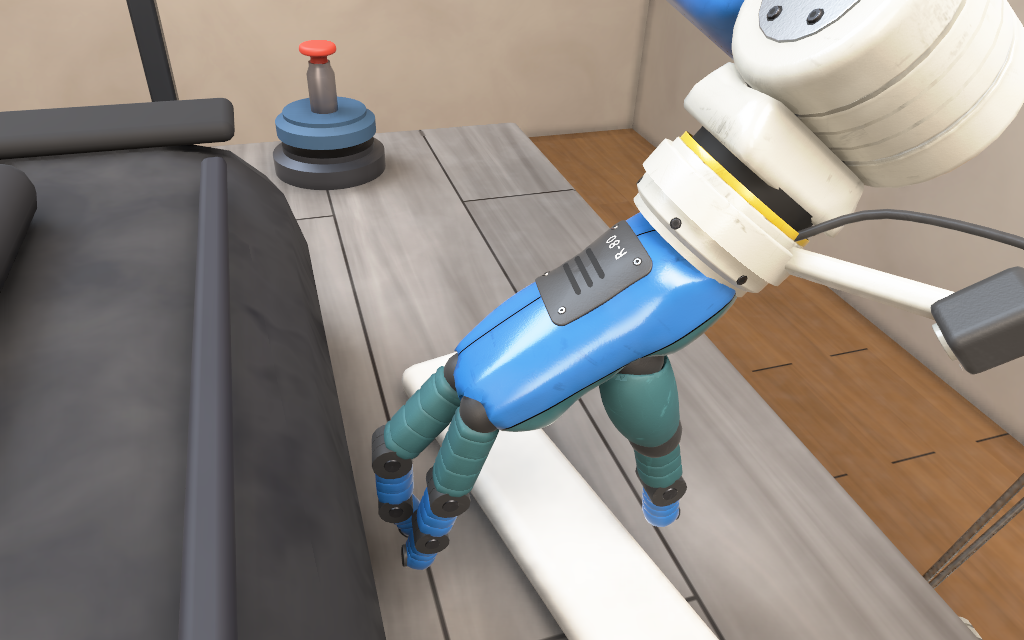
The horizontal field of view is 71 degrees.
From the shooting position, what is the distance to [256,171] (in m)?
0.438

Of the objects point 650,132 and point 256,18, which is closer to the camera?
point 256,18

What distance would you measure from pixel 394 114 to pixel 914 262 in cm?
177.3

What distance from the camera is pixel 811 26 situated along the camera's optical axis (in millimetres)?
213

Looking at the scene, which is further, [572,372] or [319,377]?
[319,377]

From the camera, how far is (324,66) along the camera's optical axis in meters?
0.676

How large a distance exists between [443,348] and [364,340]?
0.056 m

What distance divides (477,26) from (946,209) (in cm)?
164.3

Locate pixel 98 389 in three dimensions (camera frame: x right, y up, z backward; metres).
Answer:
(-0.133, -0.022, -0.233)

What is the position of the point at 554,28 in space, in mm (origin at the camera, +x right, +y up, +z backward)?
(155, 1066, -2648)

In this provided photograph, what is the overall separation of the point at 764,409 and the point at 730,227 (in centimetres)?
26.1

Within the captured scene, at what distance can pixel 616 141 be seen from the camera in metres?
2.857

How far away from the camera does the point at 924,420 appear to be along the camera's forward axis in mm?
1579

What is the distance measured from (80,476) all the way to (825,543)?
341mm

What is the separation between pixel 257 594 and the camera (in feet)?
0.618

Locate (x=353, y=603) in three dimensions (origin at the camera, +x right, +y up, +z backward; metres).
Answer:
(-0.047, -0.084, -0.215)

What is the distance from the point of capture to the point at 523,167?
2.490 ft

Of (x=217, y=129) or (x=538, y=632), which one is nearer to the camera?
(x=538, y=632)

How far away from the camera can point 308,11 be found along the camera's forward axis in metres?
2.363

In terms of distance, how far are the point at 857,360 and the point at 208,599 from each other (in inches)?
71.87

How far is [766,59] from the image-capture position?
224 millimetres

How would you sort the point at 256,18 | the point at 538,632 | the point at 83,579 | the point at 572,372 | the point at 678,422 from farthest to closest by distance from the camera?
the point at 256,18 → the point at 538,632 → the point at 678,422 → the point at 572,372 → the point at 83,579

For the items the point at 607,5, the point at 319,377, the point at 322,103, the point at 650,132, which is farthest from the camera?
the point at 650,132
